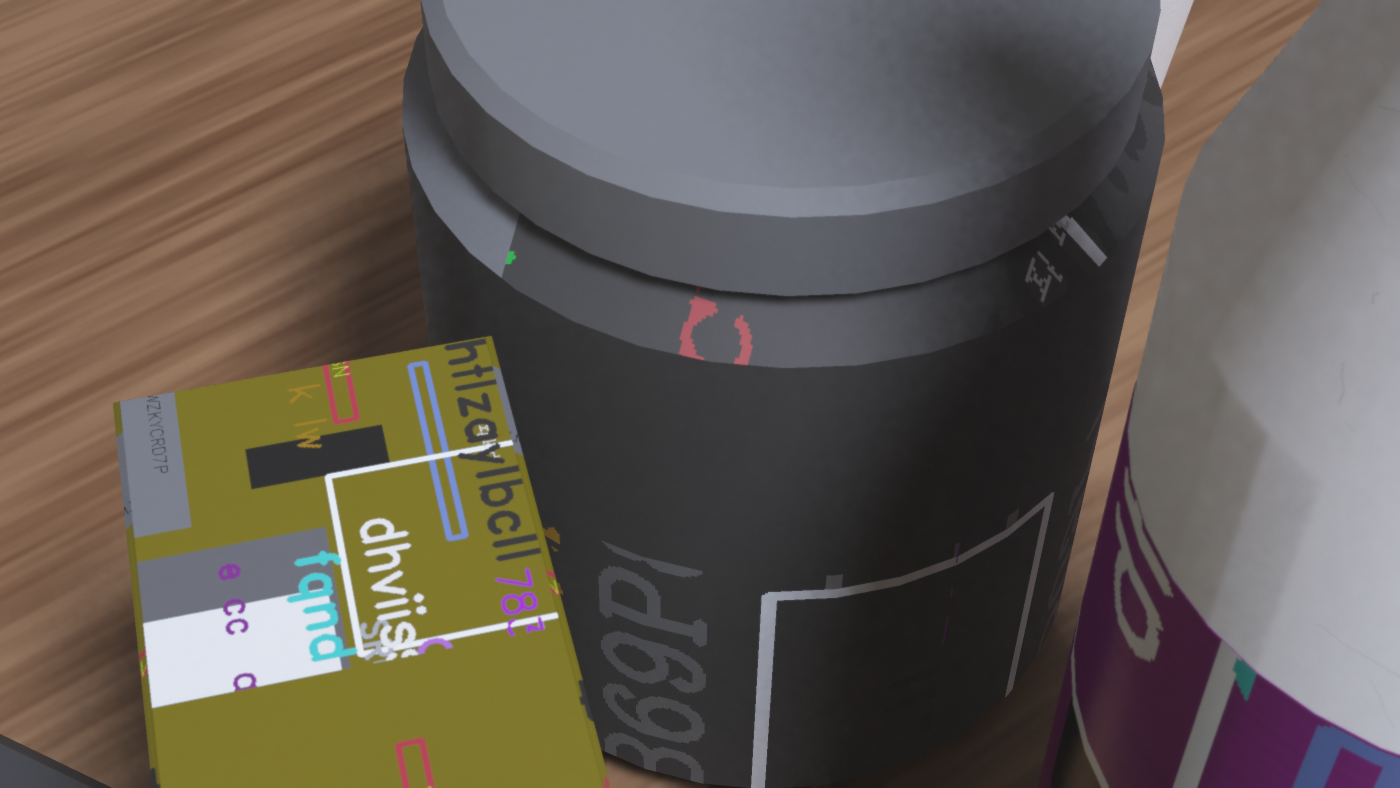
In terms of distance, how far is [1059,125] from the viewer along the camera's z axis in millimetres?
219

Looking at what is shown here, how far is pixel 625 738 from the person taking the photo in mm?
282

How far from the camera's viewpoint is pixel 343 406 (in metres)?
0.215

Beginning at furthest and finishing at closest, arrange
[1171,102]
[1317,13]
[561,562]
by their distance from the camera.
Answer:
[1171,102]
[561,562]
[1317,13]

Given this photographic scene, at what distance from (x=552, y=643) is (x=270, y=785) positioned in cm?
2.8

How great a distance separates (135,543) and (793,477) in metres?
0.071

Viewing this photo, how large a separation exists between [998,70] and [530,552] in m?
0.070

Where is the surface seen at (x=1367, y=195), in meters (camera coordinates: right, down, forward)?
(0.044, -0.013, 0.143)

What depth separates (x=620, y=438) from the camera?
237 mm

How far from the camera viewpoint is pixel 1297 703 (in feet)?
0.538

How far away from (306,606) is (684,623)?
0.070 metres

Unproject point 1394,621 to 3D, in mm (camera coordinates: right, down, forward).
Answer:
(49, 16, 152)

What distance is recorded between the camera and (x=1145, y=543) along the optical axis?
0.175m

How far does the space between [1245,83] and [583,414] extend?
0.646 feet

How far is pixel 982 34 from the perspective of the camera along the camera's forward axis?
0.747 feet

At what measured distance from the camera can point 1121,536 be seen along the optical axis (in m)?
0.182

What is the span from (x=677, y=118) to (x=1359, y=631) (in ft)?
0.302

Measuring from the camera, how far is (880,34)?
22.7 cm

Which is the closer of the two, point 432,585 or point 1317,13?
point 1317,13

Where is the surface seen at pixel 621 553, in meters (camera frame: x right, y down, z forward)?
(-0.009, 0.019, 0.253)

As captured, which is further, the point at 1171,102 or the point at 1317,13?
the point at 1171,102

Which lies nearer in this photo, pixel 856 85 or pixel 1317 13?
pixel 1317 13

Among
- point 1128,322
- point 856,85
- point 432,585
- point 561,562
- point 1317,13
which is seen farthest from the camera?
point 1128,322
